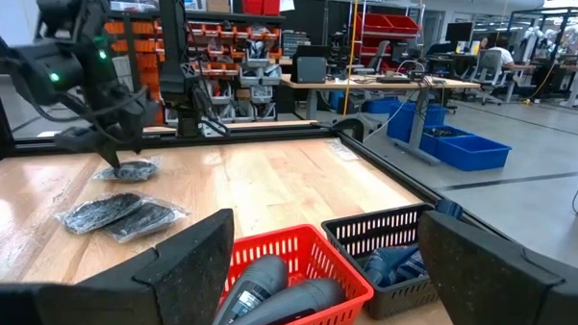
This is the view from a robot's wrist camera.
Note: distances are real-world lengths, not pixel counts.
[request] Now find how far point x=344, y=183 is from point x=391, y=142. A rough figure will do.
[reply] around 3.1m
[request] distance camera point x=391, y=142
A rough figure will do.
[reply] around 3.5m
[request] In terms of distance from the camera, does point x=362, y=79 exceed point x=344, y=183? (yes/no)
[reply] yes
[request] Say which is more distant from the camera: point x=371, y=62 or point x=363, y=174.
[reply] point x=371, y=62
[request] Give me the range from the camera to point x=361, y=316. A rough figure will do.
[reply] around 0.3m
